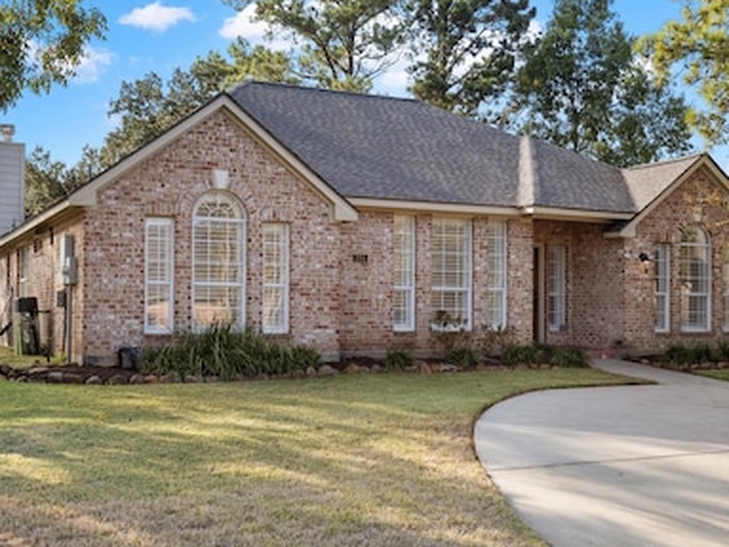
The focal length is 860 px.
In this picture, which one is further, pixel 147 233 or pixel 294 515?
pixel 147 233

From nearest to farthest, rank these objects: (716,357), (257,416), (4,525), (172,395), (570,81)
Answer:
(4,525) < (257,416) < (172,395) < (716,357) < (570,81)

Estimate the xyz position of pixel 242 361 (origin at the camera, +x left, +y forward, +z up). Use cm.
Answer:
(204, 1462, -148)

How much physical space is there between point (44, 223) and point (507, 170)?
10.1 metres

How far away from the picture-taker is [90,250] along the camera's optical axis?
580 inches

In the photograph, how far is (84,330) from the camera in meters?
14.7

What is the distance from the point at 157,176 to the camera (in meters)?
15.2

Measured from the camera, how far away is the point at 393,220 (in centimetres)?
1782

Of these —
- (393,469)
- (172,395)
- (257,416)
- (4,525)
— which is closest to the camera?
(4,525)

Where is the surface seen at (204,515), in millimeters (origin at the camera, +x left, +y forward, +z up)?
(1104, 6016, -1681)

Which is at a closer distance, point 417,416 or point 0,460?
point 0,460

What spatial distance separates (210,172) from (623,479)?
1011 centimetres

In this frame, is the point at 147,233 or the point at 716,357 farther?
the point at 716,357

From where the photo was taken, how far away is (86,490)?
6.63m

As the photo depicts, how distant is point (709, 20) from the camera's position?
19069 mm

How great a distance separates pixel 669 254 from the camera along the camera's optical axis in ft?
64.7

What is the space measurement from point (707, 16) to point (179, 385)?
14.2 metres

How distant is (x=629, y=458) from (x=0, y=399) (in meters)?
8.03

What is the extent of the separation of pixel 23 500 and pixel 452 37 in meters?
35.0

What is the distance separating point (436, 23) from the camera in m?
38.1

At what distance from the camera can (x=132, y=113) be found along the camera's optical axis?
1481 inches

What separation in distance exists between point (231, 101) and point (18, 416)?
24.3ft

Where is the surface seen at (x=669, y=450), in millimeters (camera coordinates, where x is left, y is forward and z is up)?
(-3240, 8852, -1884)
